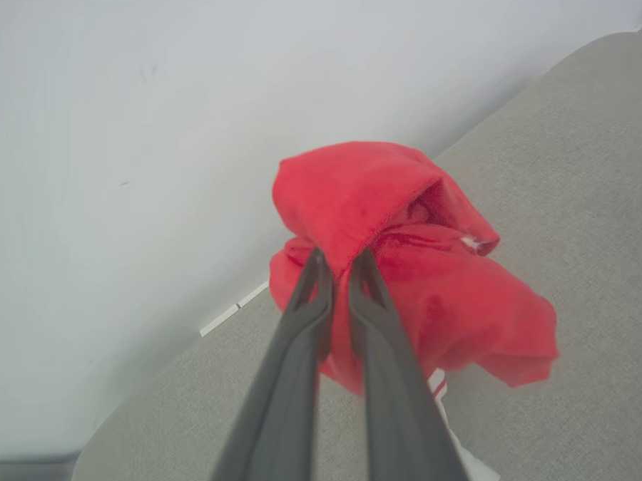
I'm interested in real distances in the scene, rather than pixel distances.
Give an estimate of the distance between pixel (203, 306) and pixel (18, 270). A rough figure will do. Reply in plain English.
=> 26 centimeters or so.
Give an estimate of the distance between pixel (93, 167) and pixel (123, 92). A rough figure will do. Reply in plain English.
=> 10 centimeters or so.
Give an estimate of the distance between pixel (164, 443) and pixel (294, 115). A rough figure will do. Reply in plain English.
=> 43 centimeters or so.
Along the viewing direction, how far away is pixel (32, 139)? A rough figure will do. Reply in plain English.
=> Depth: 38 centimeters.
